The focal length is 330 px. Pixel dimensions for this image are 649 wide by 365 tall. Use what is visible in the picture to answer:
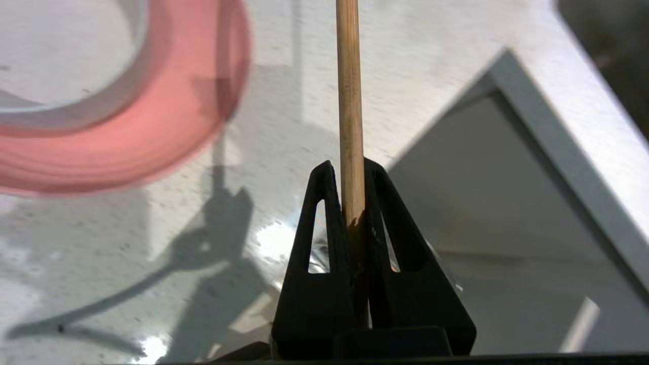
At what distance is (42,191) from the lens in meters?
0.190

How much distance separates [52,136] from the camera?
204 millimetres

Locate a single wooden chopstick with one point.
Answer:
(350, 102)

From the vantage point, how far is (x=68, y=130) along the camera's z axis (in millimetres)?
207

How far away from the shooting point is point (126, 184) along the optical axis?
8.12 inches
